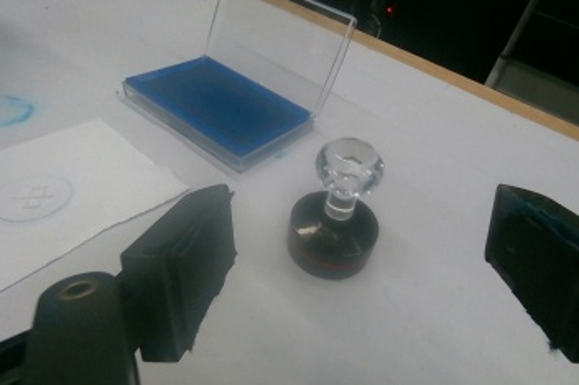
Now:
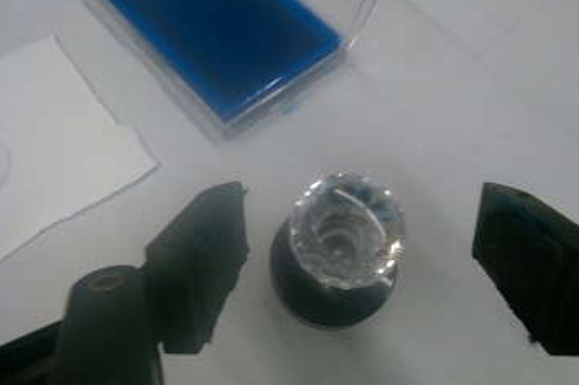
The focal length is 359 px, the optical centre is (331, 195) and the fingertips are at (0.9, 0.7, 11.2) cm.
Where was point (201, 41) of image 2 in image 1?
[216, 115]
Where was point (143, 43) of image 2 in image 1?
[173, 118]
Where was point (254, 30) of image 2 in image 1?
[251, 109]
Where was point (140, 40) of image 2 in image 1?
[170, 116]
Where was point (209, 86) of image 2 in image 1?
[226, 137]
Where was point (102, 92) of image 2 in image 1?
[142, 148]
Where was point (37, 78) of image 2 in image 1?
[90, 141]
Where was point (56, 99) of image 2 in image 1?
[106, 152]
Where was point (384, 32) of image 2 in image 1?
[335, 114]
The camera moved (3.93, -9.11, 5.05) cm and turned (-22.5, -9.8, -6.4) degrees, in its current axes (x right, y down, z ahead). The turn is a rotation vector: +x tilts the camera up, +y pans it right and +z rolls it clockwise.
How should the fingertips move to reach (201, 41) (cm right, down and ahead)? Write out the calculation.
In image 1: (216, 115)
Lens distortion: small
With the camera's turn undone = (216, 115) rotated by (22.5, 9.8, 6.4) degrees = (286, -61)
Parallax in y = -61 - 41 = -102 px
Pixels from centre = -61 - 195 = -256 px
Depth = (focal length * move down - pixels from centre * move ahead) / parallax = (359 * (-9.11) - (-256) * 5.05) / (-102) = (-3270.49 - (-1292.8)) / (-102) = -1977.69 / (-102) = 19.4 cm
Right of the camera = (x - centre x) * depth / focal length = (201 - 331) * 19.4 / 359 = -7.0 cm
Down from the camera = (y - centre y) * depth / focal length = (41 - 195) * 19.4 / 359 = -8.3 cm
From the fingertips = (right, down, depth) - fingertips = (-7.0, -8.3, 19.4) - (0.9, 0.7, 11.2) = (-7.9, -9.0, 8.2) cm
Is that point where the fingertips would close? no
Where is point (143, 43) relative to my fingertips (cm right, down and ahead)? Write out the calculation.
In image 1: (173, 118)
Lens distortion: small
With the camera's turn undone = (173, 118) rotated by (22.5, 9.8, 6.4) degrees = (239, -59)
Parallax in y = -59 - 43 = -102 px
Pixels from centre = -59 - 195 = -254 px
Depth = (focal length * move down - pixels from centre * move ahead) / parallax = (359 * (-9.11) - (-254) * 5.05) / (-102) = (-3270.49 - (-1282.7)) / (-102) = -1987.79 / (-102) = 19.5 cm
Right of the camera = (x - centre x) * depth / focal length = (143 - 331) * 19.5 / 359 = -10.2 cm
Down from the camera = (y - centre y) * depth / focal length = (43 - 195) * 19.5 / 359 = -8.3 cm
From the fingertips = (right, down, depth) - fingertips = (-10.2, -8.3, 19.5) - (0.9, 0.7, 11.2) = (-11.1, -9.0, 8.3) cm
Is that point where the fingertips would close? no
